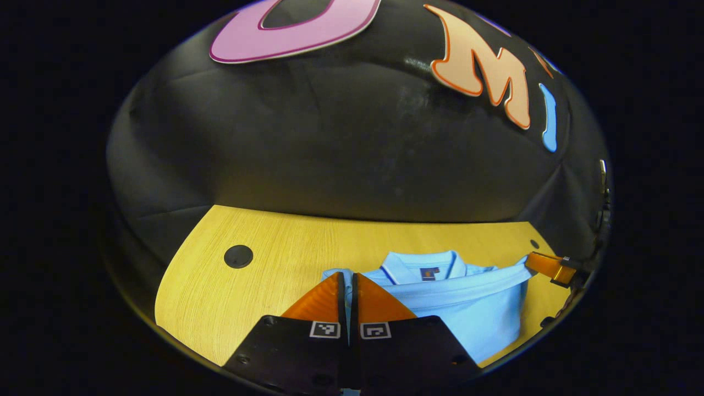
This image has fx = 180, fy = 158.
Estimate how far from the lens the spot at x=234, y=242 is.
(A) 0.248 m
(B) 0.528 m
(C) 1.123 m
(D) 2.389 m

(A)

am i right that the spot at x=279, y=101 is further from camera than the spot at x=469, y=166
(A) No
(B) Yes

(A)

whats closer to the camera the spot at x=232, y=88 or the spot at x=501, y=198
(A) the spot at x=501, y=198
(B) the spot at x=232, y=88

(B)

Tell me how far into the scene the spot at x=477, y=192 sits, measured from the camera.
(A) 0.121 m
(B) 0.319 m
(C) 0.197 m

(B)

How far does the camera sit from the spot at x=277, y=193?
(A) 0.293 m
(B) 0.738 m
(C) 0.465 m

(A)

